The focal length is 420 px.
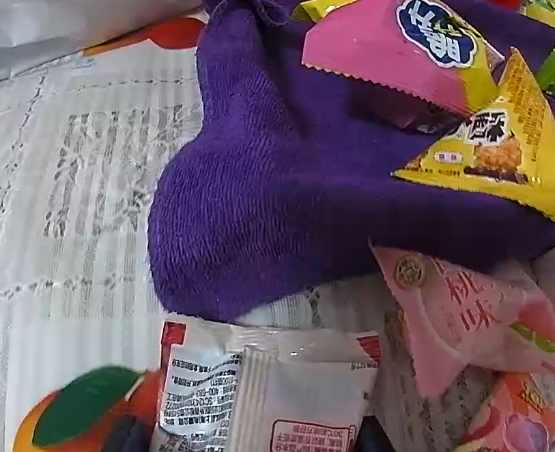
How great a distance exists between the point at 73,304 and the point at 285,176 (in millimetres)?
83

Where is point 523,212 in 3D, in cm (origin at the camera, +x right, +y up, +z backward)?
(8.0, 0.8, -12.0)

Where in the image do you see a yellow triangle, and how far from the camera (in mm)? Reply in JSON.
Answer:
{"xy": [500, 150], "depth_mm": 132}

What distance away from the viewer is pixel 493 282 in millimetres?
120

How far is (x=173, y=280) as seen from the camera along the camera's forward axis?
123 mm

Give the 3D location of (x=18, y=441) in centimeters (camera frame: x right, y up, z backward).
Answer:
(-8.2, -6.4, -10.0)

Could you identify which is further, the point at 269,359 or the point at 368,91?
the point at 368,91

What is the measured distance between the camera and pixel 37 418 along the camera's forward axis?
0.106 metres

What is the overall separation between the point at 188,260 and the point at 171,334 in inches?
0.87

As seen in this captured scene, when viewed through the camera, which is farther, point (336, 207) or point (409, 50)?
point (409, 50)

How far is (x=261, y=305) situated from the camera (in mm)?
134

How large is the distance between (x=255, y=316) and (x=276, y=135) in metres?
0.059

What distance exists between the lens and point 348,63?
0.141 metres

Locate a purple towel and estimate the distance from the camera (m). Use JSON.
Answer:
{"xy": [255, 197], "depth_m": 0.118}

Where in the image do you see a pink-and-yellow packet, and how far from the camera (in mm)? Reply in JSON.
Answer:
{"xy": [391, 48], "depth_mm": 144}

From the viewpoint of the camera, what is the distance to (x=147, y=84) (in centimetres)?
20.7

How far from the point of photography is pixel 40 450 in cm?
10.0

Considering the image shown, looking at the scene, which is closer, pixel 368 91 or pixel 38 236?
pixel 38 236

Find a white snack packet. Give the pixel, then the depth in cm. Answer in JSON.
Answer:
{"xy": [261, 381], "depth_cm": 10.5}

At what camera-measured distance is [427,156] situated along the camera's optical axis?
0.512 ft

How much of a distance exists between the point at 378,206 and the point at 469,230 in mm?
33
